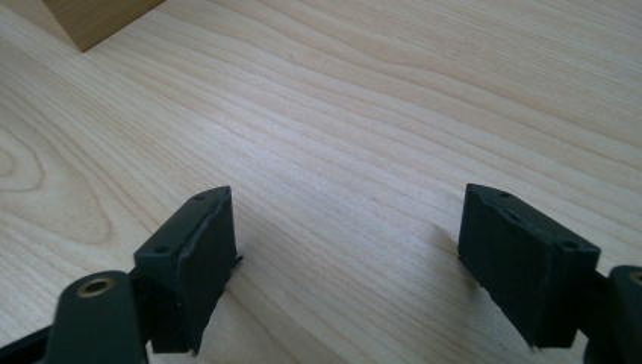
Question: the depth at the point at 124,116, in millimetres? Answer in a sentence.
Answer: Measured from the camera, the point at 124,116 is 132 millimetres away.

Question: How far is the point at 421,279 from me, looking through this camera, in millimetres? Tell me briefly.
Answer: The point at 421,279 sits 100 millimetres from the camera.

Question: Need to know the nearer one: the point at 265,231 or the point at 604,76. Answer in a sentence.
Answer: In this photo, of the point at 265,231 and the point at 604,76, the one closer to the camera is the point at 265,231.

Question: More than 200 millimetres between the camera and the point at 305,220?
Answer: no

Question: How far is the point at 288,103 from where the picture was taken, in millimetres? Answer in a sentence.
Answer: The image puts the point at 288,103 at a depth of 135 millimetres.

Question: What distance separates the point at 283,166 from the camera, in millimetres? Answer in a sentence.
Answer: Seen from the camera, the point at 283,166 lies at a depth of 120 millimetres.

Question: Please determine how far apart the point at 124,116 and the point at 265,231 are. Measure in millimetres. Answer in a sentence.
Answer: The actual distance between the point at 124,116 and the point at 265,231 is close to 78 millimetres.

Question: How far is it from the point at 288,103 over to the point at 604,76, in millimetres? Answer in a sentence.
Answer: Measured point to point, the point at 288,103 and the point at 604,76 are 138 millimetres apart.

